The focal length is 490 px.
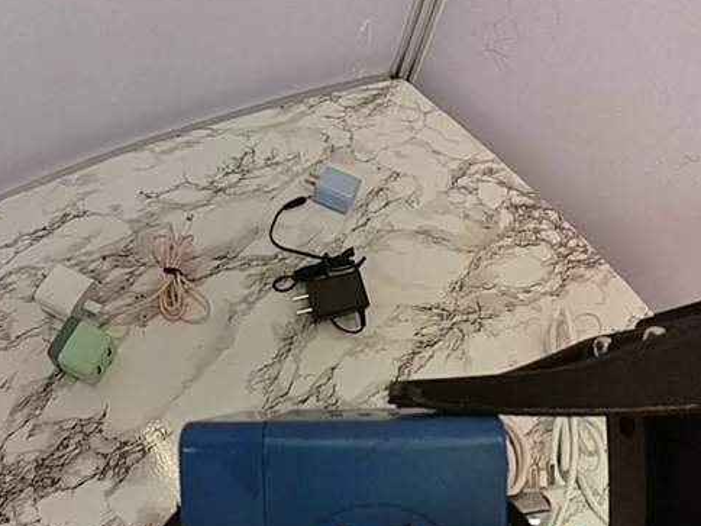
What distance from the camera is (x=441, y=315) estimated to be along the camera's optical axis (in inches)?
18.90

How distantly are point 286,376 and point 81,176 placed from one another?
322 millimetres

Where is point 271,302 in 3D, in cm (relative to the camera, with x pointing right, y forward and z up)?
(-7.2, 44.5, -3.6)

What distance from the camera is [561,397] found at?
0.096 m

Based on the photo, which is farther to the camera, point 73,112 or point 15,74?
point 73,112

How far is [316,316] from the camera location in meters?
0.424

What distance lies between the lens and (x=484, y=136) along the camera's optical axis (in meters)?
0.739

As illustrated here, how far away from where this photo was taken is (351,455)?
0.259ft

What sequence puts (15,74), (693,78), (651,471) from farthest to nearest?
1. (693,78)
2. (15,74)
3. (651,471)

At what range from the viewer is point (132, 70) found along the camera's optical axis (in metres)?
0.480

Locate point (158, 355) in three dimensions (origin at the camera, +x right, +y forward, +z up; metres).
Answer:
(-0.161, 0.385, -0.077)

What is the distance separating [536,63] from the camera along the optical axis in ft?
2.018

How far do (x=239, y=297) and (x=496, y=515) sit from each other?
1.264 ft

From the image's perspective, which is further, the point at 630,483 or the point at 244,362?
the point at 244,362

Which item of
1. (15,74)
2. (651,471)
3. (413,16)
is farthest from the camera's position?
(413,16)

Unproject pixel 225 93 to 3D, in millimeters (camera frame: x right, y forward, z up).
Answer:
(-162, 598, 221)

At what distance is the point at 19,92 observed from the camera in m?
0.398

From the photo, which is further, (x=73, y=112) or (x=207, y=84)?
(x=207, y=84)

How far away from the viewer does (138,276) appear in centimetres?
42.8

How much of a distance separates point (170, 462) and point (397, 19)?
26.71 inches

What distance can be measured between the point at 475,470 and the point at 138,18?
1.721 ft

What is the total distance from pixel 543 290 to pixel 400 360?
212 millimetres

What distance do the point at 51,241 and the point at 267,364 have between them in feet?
0.831
